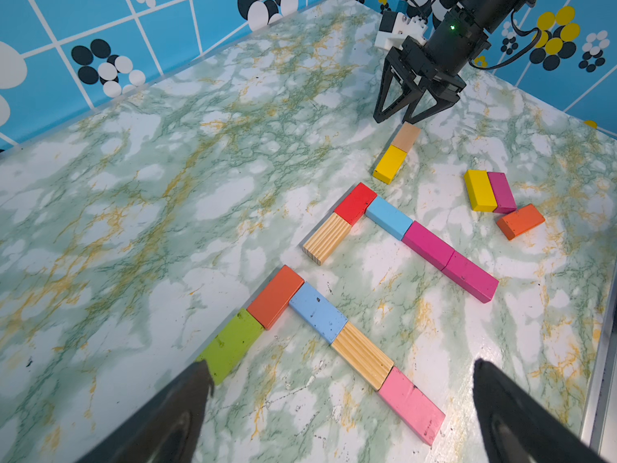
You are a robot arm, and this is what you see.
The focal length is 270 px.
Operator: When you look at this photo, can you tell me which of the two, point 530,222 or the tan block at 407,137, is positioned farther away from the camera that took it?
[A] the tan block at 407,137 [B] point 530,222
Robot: [A]
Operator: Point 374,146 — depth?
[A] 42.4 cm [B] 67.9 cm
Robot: [A]
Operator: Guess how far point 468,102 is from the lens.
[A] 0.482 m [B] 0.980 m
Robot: [A]
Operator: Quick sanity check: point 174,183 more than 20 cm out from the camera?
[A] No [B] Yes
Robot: [B]
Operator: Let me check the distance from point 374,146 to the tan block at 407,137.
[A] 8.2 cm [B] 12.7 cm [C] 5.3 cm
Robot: [C]
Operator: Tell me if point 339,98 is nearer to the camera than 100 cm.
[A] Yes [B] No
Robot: [A]
